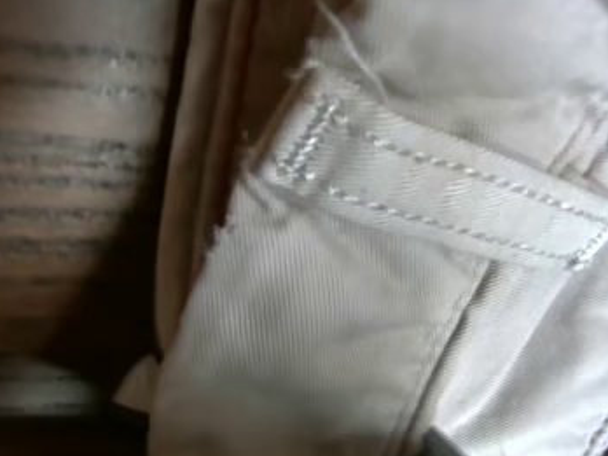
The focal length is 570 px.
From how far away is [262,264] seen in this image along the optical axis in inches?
3.12

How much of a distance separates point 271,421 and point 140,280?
0.092ft

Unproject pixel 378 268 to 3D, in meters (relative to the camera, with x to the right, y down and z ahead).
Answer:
(0.012, 0.006, 0.088)

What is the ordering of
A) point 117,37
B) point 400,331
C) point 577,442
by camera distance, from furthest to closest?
point 577,442, point 400,331, point 117,37

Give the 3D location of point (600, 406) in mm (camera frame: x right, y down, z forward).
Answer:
(66, 40, 125)

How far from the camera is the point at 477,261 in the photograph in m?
0.097

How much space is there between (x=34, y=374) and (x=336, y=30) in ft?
0.209

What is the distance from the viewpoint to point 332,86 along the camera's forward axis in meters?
0.079

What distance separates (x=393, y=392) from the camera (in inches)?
3.58

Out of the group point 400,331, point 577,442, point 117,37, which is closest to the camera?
point 117,37

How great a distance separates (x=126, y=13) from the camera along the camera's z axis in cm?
6.9

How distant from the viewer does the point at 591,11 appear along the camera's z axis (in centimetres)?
10.0

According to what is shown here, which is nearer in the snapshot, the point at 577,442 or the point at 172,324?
the point at 172,324

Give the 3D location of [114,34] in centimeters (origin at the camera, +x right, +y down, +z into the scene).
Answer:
(-2.3, -2.3, 6.9)

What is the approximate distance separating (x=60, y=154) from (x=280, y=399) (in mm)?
46

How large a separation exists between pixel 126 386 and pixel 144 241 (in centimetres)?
2.3

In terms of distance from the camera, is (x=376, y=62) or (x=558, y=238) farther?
(x=558, y=238)

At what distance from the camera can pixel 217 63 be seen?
0.247 feet

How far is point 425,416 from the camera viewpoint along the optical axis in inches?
3.74

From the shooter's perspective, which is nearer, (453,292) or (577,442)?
(453,292)

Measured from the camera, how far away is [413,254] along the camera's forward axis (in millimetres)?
91

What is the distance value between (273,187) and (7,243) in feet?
0.114

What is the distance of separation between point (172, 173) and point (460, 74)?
0.156ft
